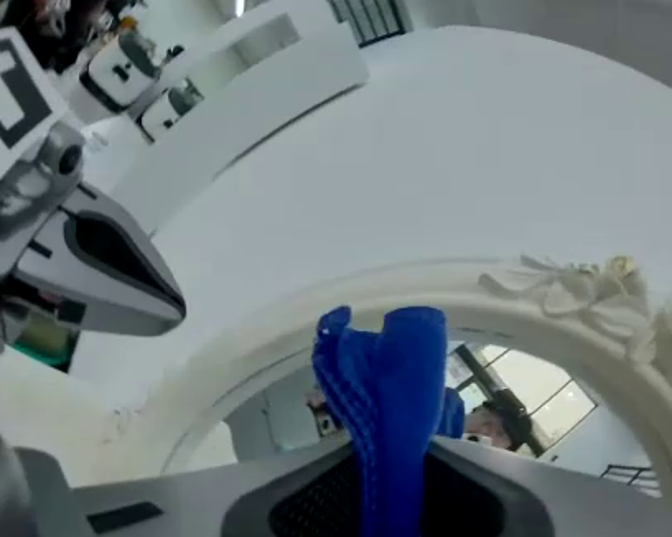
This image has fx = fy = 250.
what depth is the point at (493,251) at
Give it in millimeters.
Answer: 166
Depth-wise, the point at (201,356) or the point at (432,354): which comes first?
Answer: point at (432,354)
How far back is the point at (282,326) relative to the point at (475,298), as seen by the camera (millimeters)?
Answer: 72
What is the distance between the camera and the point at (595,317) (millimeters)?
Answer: 92
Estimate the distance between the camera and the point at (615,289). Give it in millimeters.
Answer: 87
